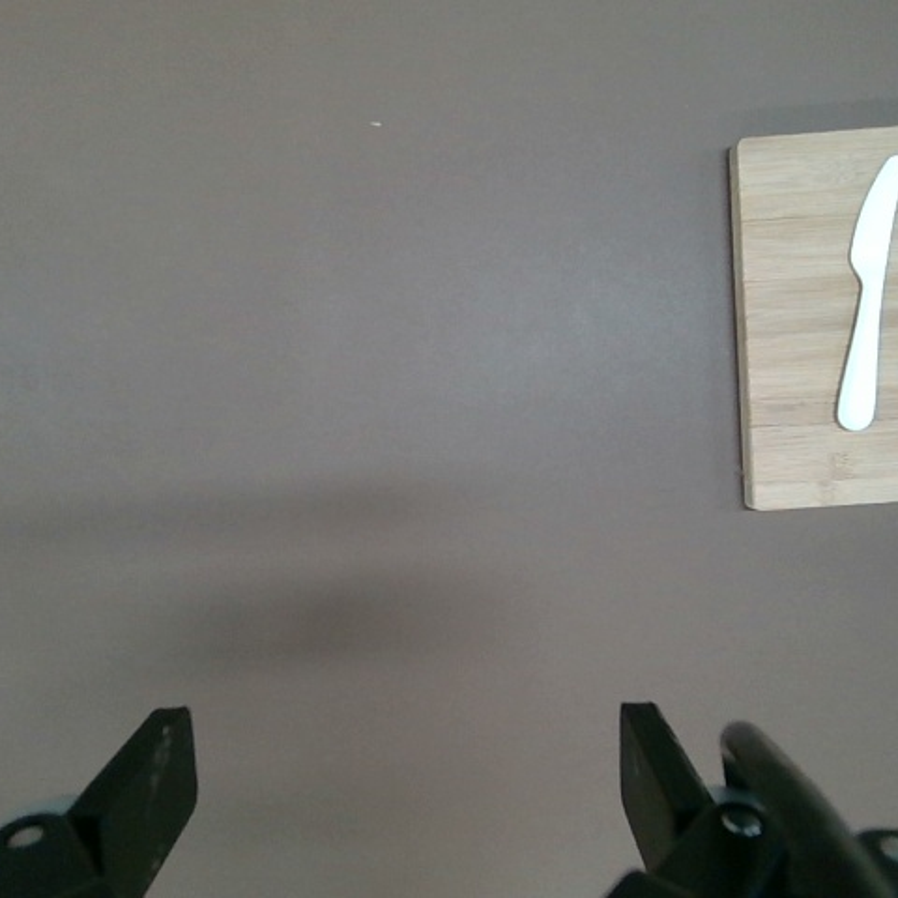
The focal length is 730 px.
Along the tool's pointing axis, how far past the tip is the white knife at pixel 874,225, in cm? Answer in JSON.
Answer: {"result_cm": 30.8}
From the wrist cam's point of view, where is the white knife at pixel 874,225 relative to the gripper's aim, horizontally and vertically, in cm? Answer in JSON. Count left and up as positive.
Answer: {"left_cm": -27.9, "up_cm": 16.8}
